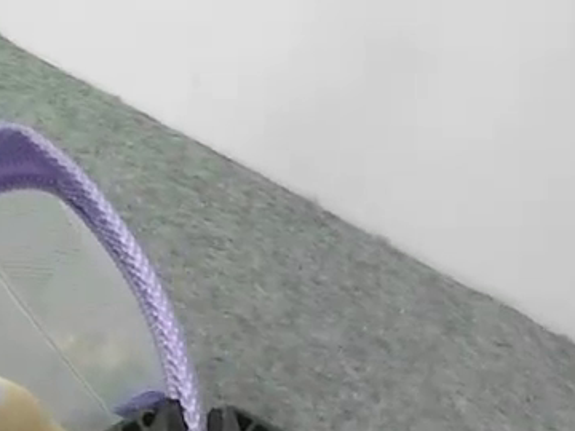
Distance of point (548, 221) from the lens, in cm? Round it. 46 cm
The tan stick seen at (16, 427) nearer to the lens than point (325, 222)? yes
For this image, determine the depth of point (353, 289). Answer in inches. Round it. 18 in
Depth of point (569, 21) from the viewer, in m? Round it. 0.40 m
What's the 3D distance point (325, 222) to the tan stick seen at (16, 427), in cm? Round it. 35 cm
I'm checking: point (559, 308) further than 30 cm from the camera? yes
